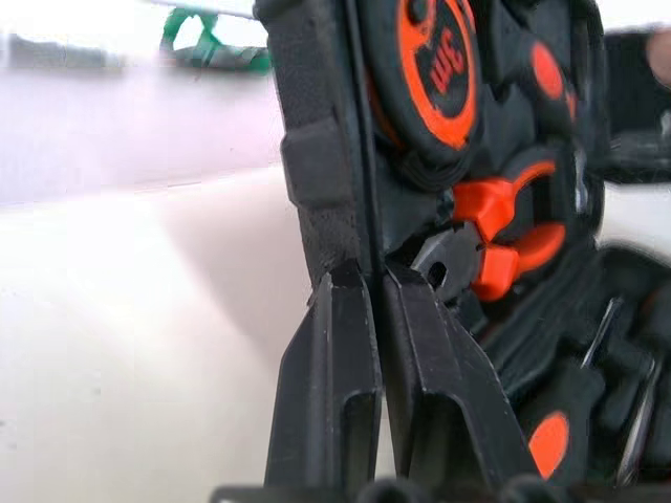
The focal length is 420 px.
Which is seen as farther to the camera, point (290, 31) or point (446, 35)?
point (446, 35)

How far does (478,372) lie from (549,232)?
0.121 metres

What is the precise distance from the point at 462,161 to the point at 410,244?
0.104ft

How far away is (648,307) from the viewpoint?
162mm

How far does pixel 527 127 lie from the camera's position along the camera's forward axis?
0.150 metres

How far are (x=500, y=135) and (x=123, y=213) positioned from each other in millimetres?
178

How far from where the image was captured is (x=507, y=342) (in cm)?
12.9

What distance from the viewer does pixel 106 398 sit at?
0.406 ft

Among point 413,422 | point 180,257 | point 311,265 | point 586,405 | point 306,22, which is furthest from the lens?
point 180,257

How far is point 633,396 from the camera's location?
0.137 m

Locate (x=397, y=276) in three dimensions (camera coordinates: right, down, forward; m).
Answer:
(0.013, 0.005, 0.085)

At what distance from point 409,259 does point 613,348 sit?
9.9cm

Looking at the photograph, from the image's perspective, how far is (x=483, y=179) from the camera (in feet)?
0.430

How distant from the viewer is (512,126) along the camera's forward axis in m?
0.142

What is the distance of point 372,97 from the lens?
0.090 metres

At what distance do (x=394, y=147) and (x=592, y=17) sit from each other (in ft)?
0.503

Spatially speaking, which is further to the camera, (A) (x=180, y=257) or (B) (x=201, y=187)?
(B) (x=201, y=187)

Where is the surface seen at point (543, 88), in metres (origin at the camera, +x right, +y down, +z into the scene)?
(0.077, -0.060, 0.150)

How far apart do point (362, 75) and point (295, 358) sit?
5.7cm

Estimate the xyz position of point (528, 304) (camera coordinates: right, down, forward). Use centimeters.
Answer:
(6.9, 1.8, 14.4)

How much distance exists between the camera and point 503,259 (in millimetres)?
133

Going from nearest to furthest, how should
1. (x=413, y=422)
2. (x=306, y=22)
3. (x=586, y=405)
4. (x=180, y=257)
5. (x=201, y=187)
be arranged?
(x=413, y=422), (x=306, y=22), (x=586, y=405), (x=180, y=257), (x=201, y=187)
